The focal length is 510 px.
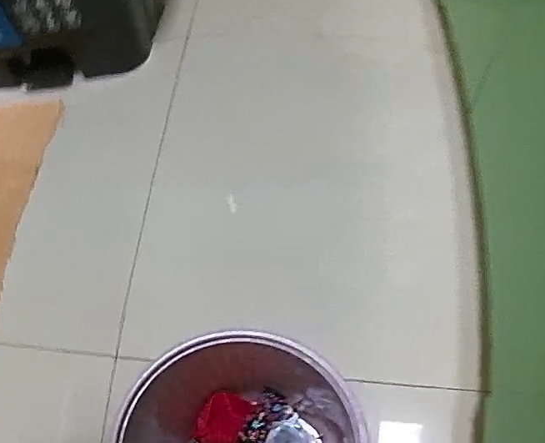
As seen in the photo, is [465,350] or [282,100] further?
[282,100]

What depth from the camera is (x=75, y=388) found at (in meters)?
0.593

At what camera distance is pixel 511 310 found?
1.621ft

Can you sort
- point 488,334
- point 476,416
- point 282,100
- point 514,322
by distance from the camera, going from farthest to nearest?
1. point 282,100
2. point 488,334
3. point 476,416
4. point 514,322

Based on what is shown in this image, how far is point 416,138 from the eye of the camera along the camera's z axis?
75.7 centimetres

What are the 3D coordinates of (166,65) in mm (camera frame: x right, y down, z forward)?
(-176, -280, 861)

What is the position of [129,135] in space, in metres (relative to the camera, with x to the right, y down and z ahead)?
(-0.221, -0.142, 0.786)

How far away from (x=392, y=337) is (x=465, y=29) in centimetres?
47.6

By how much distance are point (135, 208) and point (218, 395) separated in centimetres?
32.2

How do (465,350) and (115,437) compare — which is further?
(465,350)

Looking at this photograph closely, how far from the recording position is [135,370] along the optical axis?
1.974 feet

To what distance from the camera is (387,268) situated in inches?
25.75

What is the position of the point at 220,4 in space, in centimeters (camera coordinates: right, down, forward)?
(-8.8, -43.0, 94.0)

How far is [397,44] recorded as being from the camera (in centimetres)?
86.2

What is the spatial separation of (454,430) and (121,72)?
0.768 meters

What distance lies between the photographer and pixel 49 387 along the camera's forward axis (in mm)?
594

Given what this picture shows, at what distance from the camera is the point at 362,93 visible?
803mm

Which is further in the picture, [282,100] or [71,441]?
[282,100]

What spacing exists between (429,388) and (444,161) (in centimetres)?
33.6

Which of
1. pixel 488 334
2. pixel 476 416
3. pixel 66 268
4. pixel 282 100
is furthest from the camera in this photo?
pixel 282 100

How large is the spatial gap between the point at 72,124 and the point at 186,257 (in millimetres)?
337

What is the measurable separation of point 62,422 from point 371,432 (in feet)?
1.265

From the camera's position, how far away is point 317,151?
0.748 metres
